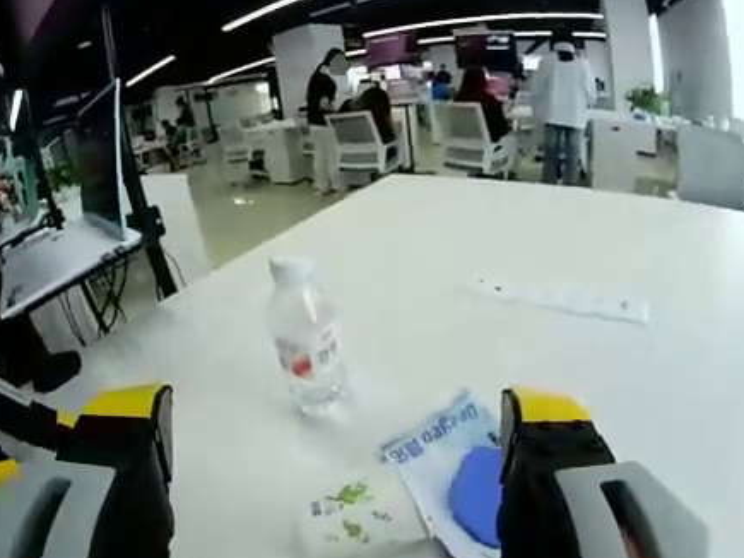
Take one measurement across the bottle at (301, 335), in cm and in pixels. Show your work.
Actual size ≈ 5.3 cm
Edge pixels: (275, 340), (335, 329)
Size in pixels = √((335 − 275)² + (340 − 329)²) = 61 px
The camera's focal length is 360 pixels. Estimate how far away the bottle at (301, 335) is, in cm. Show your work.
Depth = focal length × actual size / size in pixels = 360 × 5.3 / 61 = 31.3 cm
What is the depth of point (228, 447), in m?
0.31
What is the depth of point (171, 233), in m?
1.99
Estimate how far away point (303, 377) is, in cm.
31.1
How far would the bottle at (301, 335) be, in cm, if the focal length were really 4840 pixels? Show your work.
Depth = focal length × actual size / size in pixels = 4840 × 5.3 / 61 = 420.5 cm
